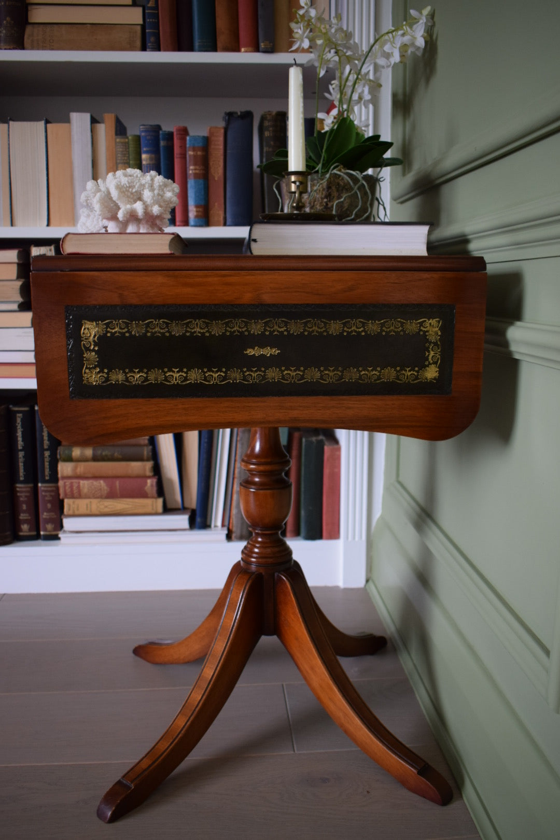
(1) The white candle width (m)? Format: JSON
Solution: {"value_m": 0.02}
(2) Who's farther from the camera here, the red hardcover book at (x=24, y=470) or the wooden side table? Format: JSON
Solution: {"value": "red hardcover book"}
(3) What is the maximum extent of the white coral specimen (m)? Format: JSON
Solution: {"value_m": 0.13}
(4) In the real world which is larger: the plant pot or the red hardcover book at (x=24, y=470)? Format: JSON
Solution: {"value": "red hardcover book"}
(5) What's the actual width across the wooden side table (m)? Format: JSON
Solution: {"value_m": 0.53}
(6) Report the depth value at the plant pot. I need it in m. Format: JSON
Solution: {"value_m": 1.45}
